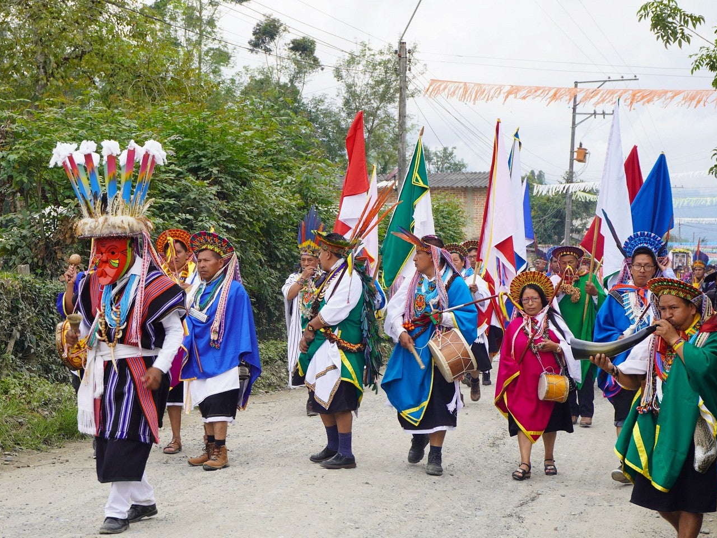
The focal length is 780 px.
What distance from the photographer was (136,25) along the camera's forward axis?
18.0 meters

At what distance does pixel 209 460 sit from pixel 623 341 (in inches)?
149

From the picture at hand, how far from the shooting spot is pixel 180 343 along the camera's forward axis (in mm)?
5047

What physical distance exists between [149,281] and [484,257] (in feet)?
12.9

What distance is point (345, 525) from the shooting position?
5.20m

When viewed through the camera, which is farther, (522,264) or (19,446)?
(522,264)

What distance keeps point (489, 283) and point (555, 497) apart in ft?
14.8

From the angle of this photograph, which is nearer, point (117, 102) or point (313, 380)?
point (313, 380)

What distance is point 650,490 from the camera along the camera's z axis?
4.47m

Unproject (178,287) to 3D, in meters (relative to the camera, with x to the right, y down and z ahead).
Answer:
(-1.19, 0.12, 5.14)

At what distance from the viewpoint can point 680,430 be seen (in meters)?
4.34

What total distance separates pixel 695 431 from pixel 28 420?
19.8 ft

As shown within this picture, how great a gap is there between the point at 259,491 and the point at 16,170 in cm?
551

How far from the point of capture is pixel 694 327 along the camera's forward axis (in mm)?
4424

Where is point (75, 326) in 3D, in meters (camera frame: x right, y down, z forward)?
(-1.79, 0.36, 4.90)

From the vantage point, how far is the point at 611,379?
7146 millimetres

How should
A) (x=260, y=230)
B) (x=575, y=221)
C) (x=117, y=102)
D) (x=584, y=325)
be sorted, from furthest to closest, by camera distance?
(x=575, y=221), (x=117, y=102), (x=260, y=230), (x=584, y=325)

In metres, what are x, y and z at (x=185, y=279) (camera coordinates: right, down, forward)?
(-1.66, 0.10, 7.44)

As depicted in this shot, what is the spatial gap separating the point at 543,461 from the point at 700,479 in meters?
3.12

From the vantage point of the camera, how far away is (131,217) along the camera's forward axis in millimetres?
4979

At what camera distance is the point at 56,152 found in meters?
4.94

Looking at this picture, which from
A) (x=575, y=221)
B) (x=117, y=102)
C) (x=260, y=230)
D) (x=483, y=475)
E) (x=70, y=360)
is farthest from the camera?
(x=575, y=221)

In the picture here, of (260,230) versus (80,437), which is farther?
(260,230)
